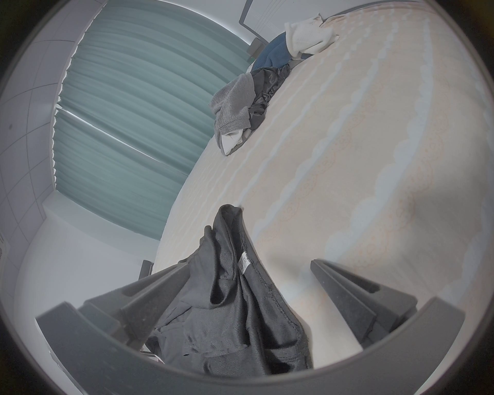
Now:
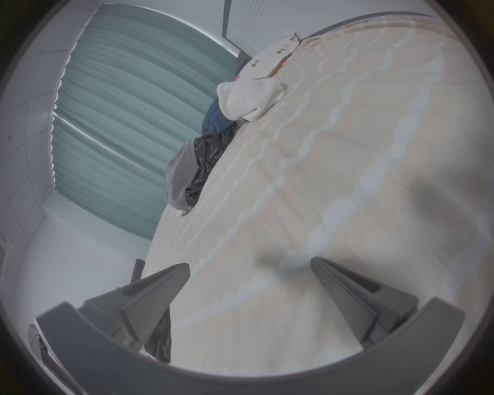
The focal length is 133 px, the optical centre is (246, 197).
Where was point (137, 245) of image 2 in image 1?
[143, 245]
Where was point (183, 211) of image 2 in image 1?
[238, 139]
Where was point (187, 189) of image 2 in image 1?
[248, 109]
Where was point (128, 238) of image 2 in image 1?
[134, 239]
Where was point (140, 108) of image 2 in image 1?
[152, 94]
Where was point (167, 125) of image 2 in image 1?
[179, 111]
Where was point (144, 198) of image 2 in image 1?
[152, 192]
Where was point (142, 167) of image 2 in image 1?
[151, 157]
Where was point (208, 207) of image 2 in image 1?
[303, 96]
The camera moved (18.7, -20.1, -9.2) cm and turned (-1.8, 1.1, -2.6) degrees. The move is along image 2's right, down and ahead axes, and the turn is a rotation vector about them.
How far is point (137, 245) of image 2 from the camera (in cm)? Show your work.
Match in image 1: (143, 245)
Lens distortion: too large to triangulate
Depth ≈ 209.1 cm
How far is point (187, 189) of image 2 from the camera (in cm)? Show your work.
Match in image 1: (248, 109)
Lens distortion: too large to triangulate
Depth ≈ 37.8 cm
